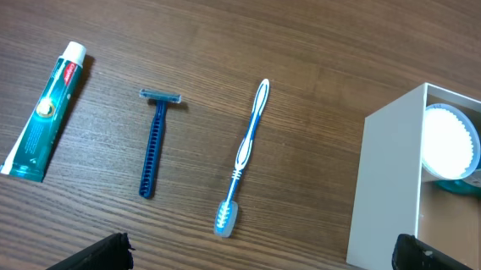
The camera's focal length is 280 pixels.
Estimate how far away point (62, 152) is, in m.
0.274
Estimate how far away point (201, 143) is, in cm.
30.6
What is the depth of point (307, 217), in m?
0.313
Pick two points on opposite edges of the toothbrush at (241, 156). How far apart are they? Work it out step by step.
Physical span ≈ 18.1 cm
Edges: (221, 236), (260, 83)
Span in pixels = √((260 − 221)² + (236 − 83)²) = 158 px
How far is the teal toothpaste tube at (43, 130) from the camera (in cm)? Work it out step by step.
Physical span ≈ 13.8 cm
Edges: (19, 177), (85, 53)
Span in pixels = √((85 − 19)² + (177 − 53)²) = 140 px
Depth = focal length × physical span ÷ span in pixels = 280 × 13.8 ÷ 140 = 27.6 cm
